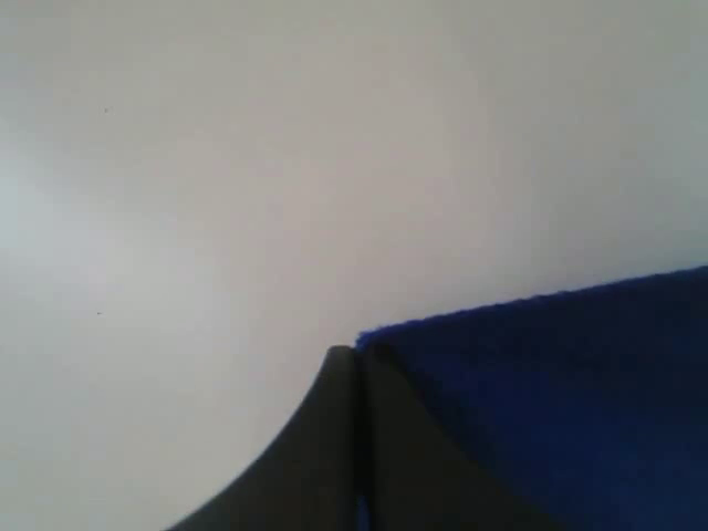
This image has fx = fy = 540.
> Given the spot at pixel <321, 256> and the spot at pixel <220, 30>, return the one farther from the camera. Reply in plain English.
That's the spot at pixel <220, 30>.
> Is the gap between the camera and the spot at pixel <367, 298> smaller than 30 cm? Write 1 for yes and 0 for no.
1
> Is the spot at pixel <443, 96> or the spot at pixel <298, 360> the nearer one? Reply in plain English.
The spot at pixel <298, 360> is closer.
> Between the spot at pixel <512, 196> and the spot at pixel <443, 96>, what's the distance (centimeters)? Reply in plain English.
roughly 5.0 cm
